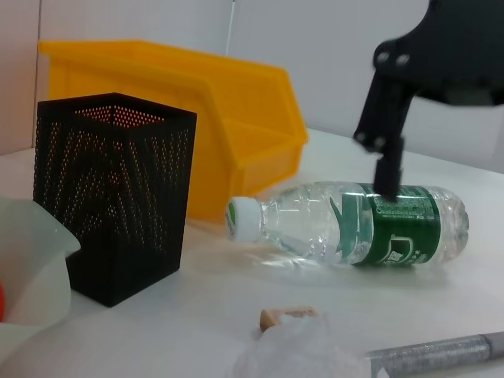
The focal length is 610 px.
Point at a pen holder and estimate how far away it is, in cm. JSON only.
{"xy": [114, 153], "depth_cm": 34.0}
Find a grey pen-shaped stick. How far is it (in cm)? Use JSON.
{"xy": [478, 348], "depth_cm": 34.8}
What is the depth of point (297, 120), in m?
0.575
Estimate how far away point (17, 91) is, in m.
0.616
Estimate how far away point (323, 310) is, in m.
0.392
